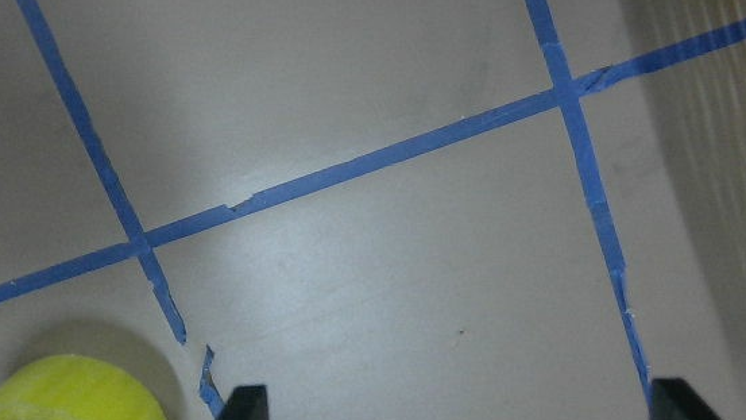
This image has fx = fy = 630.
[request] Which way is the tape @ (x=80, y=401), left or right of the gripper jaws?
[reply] left
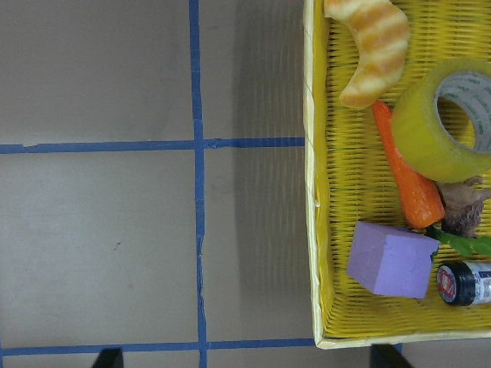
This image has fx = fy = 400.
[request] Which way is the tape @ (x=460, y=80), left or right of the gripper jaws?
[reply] right
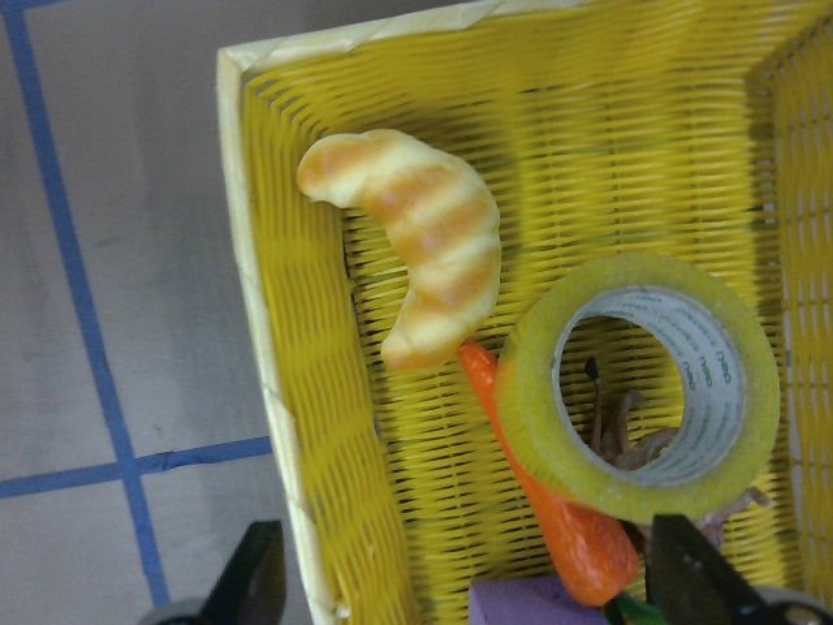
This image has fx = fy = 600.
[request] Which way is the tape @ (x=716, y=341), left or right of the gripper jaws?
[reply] right
